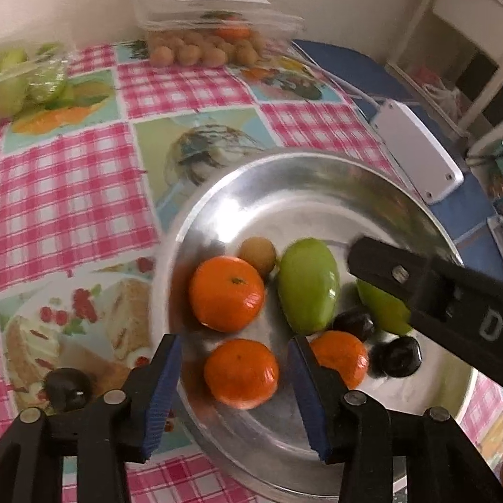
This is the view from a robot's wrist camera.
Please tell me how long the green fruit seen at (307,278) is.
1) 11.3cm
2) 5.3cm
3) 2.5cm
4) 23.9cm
2
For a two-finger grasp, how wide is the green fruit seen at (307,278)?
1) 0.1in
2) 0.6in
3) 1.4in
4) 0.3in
3
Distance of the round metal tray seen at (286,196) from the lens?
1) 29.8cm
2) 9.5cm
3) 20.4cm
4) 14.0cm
3
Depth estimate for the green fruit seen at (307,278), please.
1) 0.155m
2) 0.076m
1
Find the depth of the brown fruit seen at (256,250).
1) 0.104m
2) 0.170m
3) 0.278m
2
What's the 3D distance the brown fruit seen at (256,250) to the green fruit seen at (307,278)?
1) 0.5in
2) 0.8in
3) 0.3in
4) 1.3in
4
